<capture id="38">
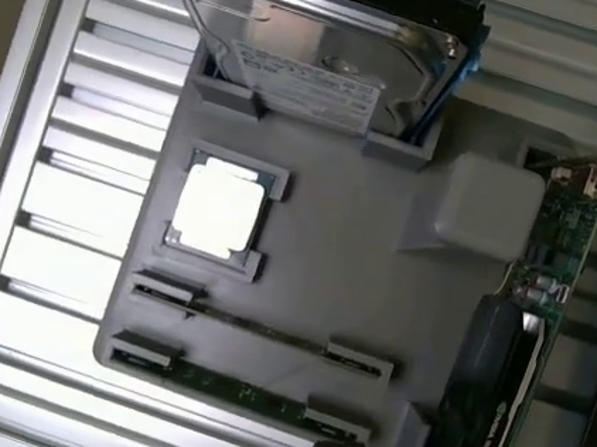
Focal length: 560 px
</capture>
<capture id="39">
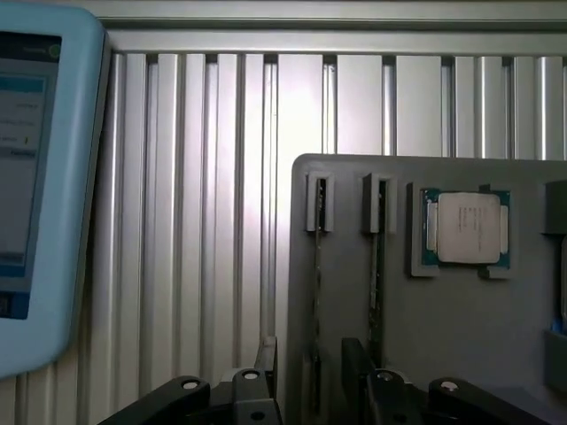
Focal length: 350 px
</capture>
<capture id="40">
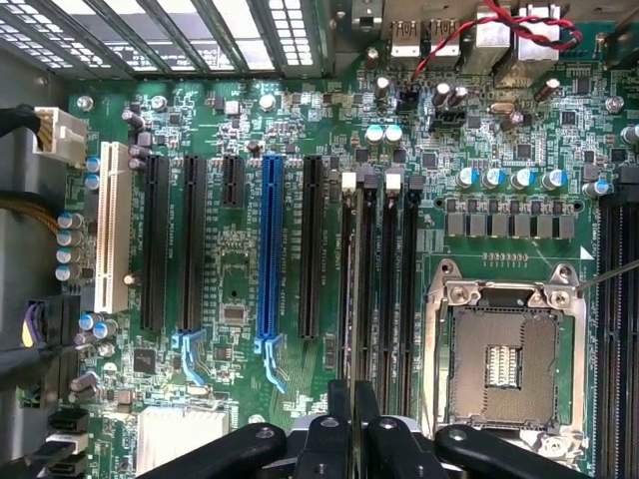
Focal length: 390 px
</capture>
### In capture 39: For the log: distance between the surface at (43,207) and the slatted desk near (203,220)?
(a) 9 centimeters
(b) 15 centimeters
a

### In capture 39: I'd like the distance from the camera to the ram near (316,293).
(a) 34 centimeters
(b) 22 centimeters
b

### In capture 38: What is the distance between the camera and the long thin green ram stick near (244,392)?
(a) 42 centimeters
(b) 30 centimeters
b

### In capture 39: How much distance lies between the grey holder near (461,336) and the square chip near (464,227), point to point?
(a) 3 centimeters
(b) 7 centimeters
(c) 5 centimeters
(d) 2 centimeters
b

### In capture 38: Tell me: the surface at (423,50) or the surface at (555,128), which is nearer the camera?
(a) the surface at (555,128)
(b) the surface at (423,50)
b

